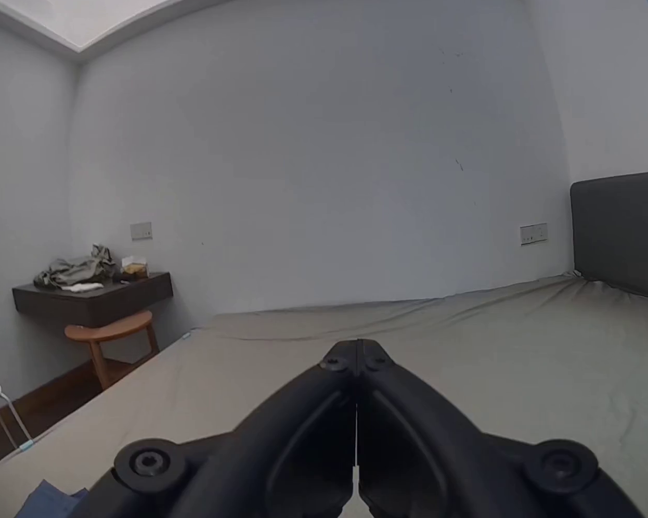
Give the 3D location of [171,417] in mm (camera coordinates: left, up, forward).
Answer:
(416, -440, 674)

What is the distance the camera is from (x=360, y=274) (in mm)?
1440

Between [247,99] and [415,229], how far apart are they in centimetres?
110.0

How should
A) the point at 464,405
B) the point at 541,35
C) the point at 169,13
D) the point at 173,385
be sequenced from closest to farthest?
the point at 464,405 → the point at 173,385 → the point at 541,35 → the point at 169,13

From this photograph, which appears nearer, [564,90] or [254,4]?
[564,90]

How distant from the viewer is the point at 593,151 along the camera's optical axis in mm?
966

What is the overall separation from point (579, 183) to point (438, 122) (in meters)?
0.83

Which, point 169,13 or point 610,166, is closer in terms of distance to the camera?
point 610,166

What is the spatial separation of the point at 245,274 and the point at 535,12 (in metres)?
2.29

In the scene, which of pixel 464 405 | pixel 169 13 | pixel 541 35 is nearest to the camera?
pixel 464 405

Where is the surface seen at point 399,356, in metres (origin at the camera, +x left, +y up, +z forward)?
(-0.237, -0.322, 0.913)

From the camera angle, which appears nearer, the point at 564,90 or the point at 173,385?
the point at 173,385

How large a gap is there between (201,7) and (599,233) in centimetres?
258.3

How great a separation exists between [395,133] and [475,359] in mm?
1063

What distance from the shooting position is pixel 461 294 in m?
1.36

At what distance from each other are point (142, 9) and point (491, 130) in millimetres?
2348

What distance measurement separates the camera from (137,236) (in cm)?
158.4

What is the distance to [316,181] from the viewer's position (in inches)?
54.92

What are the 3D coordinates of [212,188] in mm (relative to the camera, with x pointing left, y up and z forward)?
(598, 356, 1473)

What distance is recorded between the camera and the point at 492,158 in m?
1.26

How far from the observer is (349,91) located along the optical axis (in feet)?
4.25

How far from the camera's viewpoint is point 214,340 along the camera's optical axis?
1.21m

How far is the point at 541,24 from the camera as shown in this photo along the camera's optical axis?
989 mm
